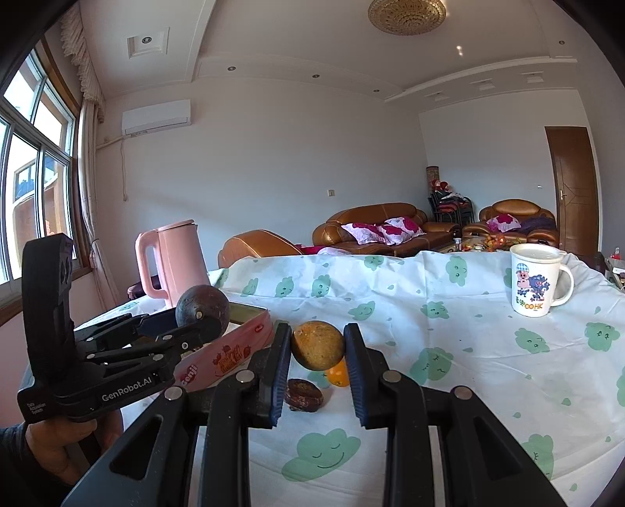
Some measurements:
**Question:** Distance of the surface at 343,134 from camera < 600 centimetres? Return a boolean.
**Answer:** true

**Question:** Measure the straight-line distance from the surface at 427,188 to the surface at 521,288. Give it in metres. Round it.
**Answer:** 4.71 metres

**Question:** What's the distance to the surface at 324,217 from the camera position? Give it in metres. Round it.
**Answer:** 3.12 metres

